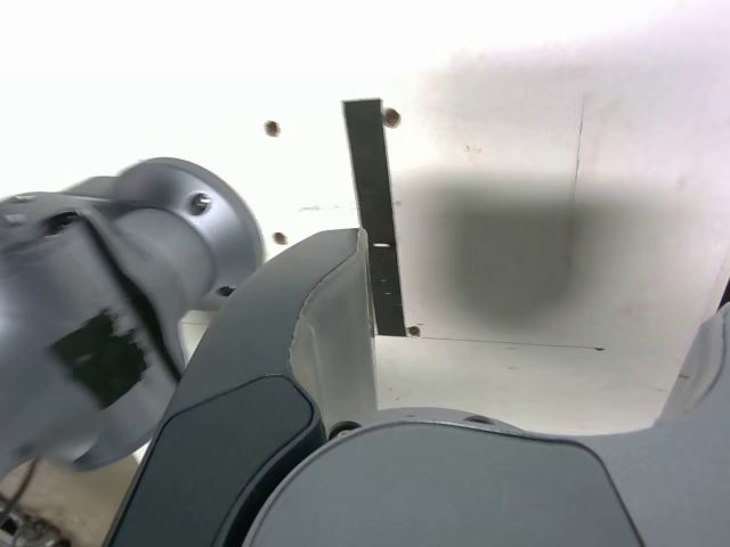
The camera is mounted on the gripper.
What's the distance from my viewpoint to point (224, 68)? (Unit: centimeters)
22
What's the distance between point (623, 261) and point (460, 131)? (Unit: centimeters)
11
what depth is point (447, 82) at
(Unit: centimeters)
20
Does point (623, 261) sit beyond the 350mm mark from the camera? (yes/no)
no
